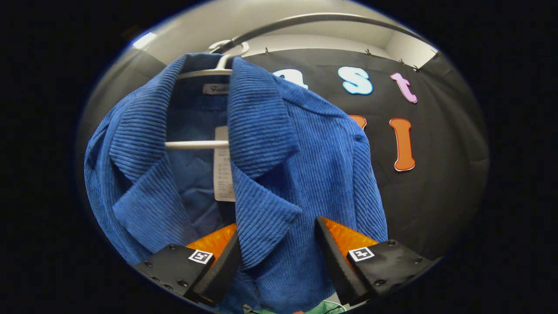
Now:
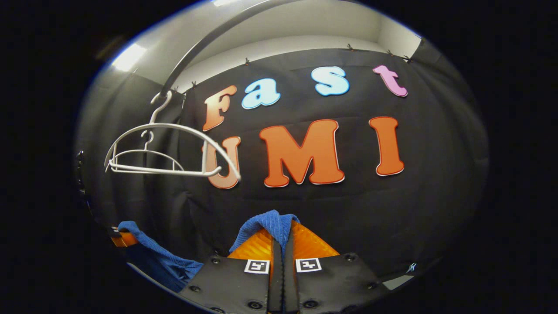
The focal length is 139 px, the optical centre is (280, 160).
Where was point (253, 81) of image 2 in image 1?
[276, 70]
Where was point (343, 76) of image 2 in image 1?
[367, 78]
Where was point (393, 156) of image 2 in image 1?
[407, 154]
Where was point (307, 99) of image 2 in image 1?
[335, 94]
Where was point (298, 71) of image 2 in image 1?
[324, 67]
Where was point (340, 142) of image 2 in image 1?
[367, 137]
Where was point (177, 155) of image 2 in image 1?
hidden
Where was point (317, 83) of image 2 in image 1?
[344, 81]
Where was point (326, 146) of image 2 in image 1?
hidden
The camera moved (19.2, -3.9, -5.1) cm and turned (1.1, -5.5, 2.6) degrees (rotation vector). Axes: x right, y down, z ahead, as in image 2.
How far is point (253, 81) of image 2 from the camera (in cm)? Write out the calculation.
In image 1: (276, 70)
Lens distortion: too large to triangulate
Estimated depth ≈ 75.6 cm
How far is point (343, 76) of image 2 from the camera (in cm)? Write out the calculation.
In image 1: (367, 78)
Lens distortion: too large to triangulate
Estimated depth ≈ 58.8 cm
